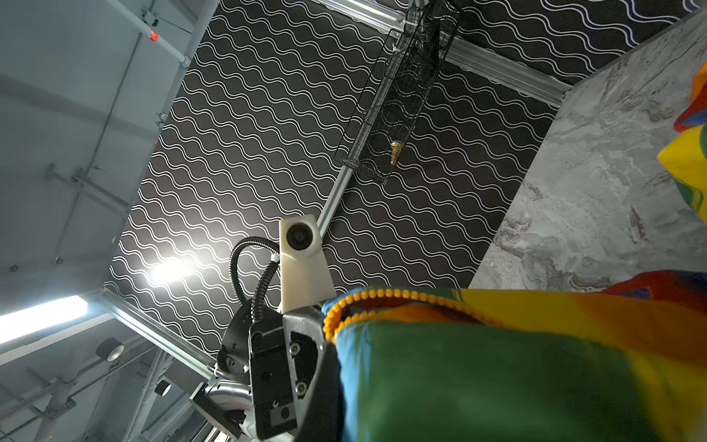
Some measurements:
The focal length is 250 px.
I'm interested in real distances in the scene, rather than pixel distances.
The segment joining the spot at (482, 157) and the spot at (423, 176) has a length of 16 cm.
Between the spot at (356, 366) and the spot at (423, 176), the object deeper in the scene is the spot at (423, 176).
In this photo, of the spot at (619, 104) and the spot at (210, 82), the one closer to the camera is the spot at (619, 104).
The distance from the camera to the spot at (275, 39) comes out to 70 cm.
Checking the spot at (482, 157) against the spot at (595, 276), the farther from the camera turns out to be the spot at (482, 157).
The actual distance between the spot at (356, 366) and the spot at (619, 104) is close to 58 cm.
